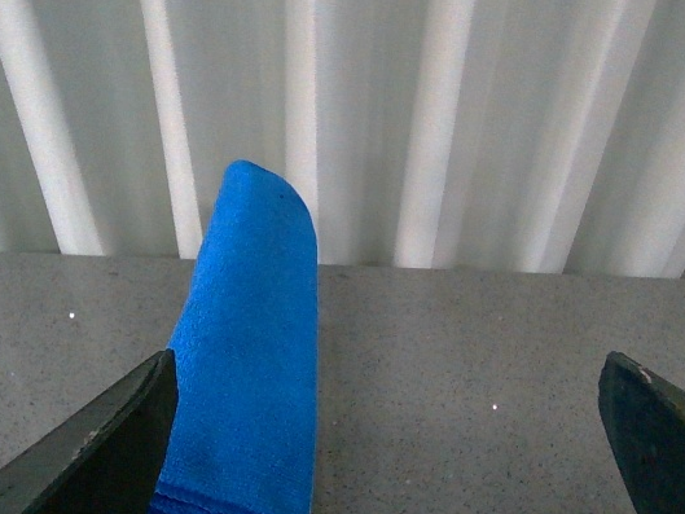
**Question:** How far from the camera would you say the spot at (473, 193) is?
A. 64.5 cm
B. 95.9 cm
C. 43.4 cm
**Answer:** A

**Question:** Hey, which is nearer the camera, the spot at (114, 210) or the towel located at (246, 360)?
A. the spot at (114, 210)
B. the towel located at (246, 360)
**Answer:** B

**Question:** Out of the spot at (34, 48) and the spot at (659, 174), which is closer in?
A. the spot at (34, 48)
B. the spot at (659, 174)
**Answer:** A

